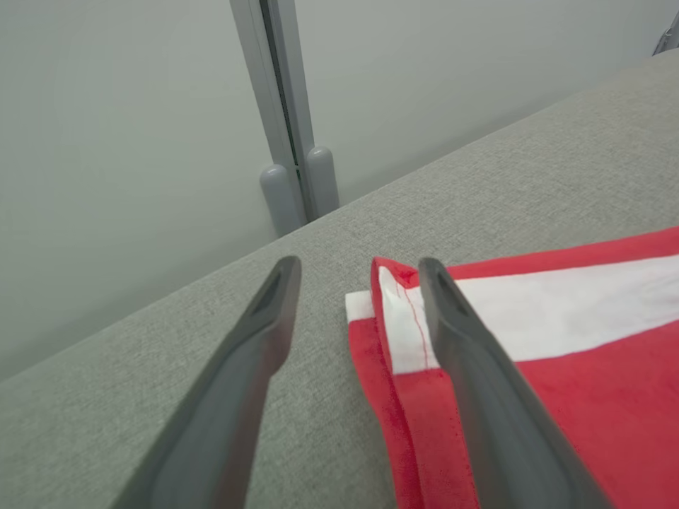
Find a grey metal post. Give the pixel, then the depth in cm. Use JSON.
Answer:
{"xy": [293, 106], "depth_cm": 41.4}

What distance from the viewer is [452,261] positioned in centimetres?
19.0

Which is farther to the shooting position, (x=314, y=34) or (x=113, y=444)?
(x=314, y=34)

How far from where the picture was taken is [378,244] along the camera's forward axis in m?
0.210

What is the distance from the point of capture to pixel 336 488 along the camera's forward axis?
123mm

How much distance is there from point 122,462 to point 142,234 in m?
0.328

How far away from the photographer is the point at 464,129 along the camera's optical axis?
57.0 cm

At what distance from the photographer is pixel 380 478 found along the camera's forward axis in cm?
12.4

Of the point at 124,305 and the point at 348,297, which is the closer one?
the point at 348,297

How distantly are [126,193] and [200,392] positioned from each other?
0.377 metres

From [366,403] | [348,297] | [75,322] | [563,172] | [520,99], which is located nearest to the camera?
[366,403]

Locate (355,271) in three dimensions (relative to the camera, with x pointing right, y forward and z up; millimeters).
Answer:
(9, 196, -9)

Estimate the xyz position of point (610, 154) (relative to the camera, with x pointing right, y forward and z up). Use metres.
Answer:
(0.205, 0.240, 0.076)

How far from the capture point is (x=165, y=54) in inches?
12.40

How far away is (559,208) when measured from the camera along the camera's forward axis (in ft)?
0.684

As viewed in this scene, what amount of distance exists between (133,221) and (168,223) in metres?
0.036

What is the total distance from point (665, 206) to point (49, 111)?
0.471m

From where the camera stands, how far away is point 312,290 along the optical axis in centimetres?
19.0
